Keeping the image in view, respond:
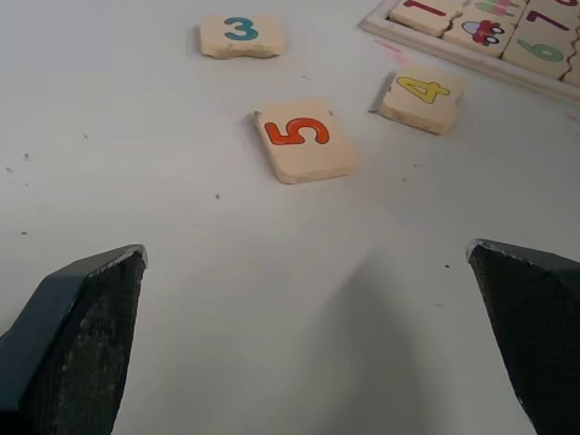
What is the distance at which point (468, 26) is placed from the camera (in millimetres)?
238

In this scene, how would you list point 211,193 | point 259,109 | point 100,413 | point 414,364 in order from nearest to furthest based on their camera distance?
point 100,413 → point 414,364 → point 211,193 → point 259,109

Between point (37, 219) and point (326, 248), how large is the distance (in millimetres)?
84

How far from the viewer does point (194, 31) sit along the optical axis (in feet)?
0.701

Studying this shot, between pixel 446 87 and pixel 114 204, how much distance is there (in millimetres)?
140

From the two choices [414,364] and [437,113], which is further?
[437,113]

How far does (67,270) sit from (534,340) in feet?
0.256

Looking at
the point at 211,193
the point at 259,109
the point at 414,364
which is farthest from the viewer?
the point at 259,109

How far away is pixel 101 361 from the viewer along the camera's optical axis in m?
0.076

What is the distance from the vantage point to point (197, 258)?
0.433 feet

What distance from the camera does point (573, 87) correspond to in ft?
0.704

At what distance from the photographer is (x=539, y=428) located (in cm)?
8.1

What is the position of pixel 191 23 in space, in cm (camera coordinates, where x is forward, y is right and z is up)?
(21.7, -4.6, 8.9)

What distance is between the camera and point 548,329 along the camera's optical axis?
7.8 cm

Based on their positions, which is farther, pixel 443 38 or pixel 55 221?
pixel 443 38

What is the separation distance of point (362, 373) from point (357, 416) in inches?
0.41

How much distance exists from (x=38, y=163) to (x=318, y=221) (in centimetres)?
9.0

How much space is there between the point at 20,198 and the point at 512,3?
26.2 cm

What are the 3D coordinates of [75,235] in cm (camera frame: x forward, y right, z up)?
(13.1, -6.0, -0.5)

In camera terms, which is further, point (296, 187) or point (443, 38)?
point (443, 38)

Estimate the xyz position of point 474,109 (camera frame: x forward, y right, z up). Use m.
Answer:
(0.200, 0.076, 0.045)

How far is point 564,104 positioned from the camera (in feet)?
0.693

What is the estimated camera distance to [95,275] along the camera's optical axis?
0.075 meters
